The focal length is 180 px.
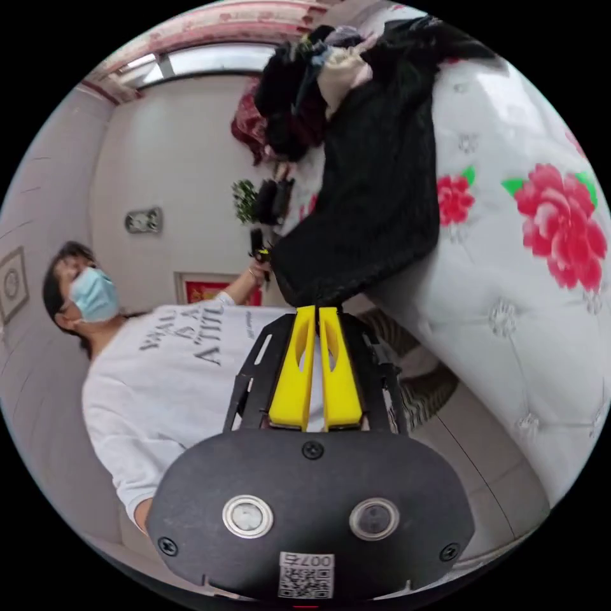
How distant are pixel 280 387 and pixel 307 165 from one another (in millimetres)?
1102

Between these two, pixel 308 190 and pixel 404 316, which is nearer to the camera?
pixel 404 316

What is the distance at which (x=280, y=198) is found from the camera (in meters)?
1.12

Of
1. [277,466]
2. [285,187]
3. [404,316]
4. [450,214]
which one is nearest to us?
[277,466]

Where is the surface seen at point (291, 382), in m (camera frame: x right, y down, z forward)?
(-0.006, 0.030, 0.071)

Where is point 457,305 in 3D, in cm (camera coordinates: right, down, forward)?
(19.6, -0.7, 17.8)

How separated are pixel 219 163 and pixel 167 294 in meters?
1.80

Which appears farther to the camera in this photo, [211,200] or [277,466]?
[211,200]

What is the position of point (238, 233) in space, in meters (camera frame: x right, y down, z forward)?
(-0.794, -0.922, 1.928)

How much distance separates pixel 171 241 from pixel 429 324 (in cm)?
252.7

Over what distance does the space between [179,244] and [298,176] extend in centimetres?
172.0

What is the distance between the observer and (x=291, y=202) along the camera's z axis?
103.7 centimetres

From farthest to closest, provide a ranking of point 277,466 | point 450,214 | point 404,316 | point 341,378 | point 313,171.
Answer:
point 313,171 > point 404,316 > point 450,214 > point 341,378 > point 277,466

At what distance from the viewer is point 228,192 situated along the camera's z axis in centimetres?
166.8

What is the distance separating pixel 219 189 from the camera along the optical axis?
1.62m

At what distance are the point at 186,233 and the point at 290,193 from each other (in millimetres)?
1494

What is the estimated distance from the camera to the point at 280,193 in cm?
109.9

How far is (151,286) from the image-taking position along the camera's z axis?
1869mm

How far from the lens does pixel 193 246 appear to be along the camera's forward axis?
1.85 meters

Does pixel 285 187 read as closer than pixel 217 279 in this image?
Yes

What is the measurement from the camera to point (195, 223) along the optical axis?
1727mm

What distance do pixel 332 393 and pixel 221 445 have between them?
4.5 centimetres

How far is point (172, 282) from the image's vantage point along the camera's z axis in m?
1.96
